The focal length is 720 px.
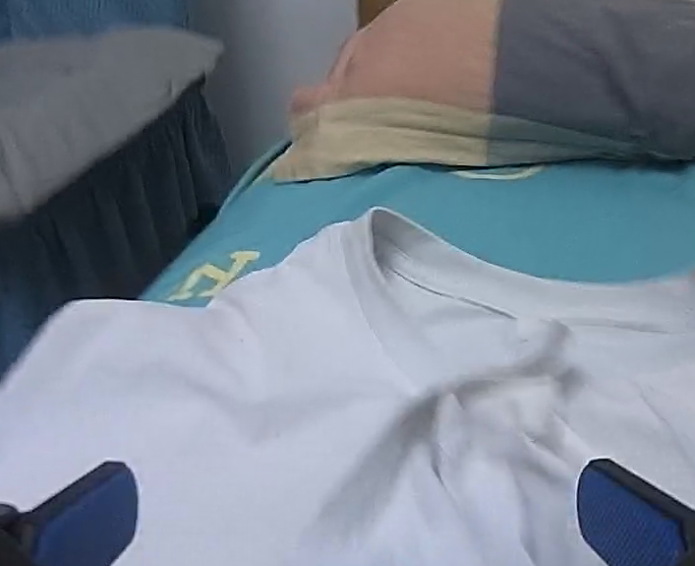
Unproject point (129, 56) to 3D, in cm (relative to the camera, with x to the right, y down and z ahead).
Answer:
(-25.1, -26.0, 79.3)

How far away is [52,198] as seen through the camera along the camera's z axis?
66.0 cm

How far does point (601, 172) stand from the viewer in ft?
1.665

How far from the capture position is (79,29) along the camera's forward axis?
93.0cm

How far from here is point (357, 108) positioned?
53.1 centimetres

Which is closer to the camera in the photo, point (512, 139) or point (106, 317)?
point (106, 317)

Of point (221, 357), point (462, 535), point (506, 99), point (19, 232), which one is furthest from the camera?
point (19, 232)

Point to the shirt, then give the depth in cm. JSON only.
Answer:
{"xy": [250, 395], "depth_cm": 30.5}

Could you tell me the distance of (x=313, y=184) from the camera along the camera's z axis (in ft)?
1.716

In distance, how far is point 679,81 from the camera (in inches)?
18.91

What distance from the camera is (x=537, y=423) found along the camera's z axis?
10.83 inches

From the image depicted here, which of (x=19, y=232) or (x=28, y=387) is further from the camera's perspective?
(x=19, y=232)

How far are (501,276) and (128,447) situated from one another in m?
0.199

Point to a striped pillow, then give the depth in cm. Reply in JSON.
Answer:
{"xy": [692, 70], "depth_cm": 47.9}

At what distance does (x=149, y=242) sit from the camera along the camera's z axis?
0.877 m

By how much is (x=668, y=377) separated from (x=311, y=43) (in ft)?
2.890

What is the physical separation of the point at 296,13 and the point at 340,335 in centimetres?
82.5

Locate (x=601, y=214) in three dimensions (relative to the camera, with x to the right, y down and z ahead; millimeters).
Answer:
(165, -45, 457)

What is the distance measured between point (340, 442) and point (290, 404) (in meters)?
0.029
